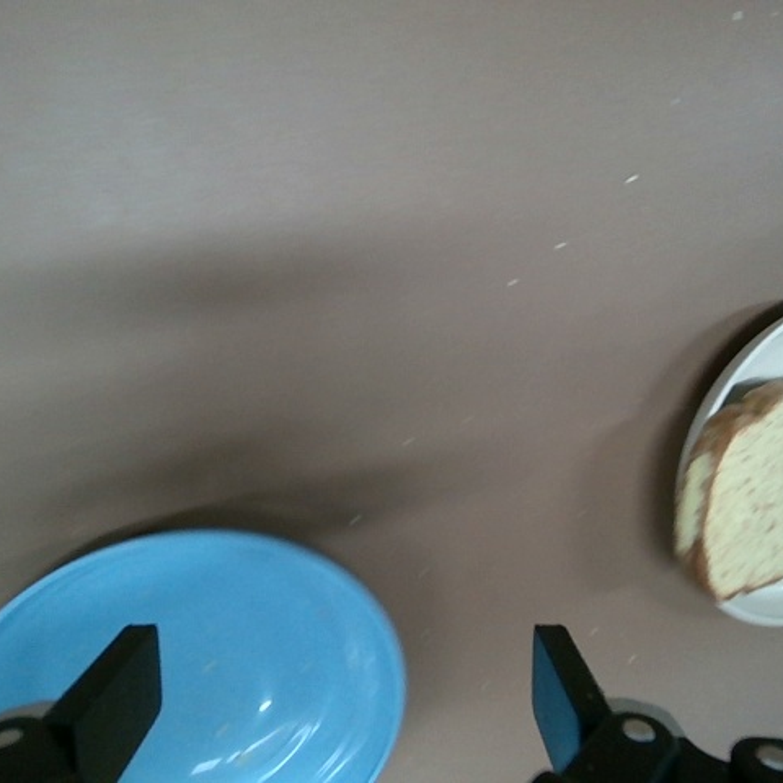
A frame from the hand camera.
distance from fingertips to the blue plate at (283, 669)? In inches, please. Close to 6.6 inches.
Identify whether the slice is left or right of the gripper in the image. Confirmed: right.
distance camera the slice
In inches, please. Depth: 12.7 inches.
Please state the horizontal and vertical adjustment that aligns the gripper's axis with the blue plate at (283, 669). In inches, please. It's 1.6 inches left and 3.3 inches down in the gripper's frame.
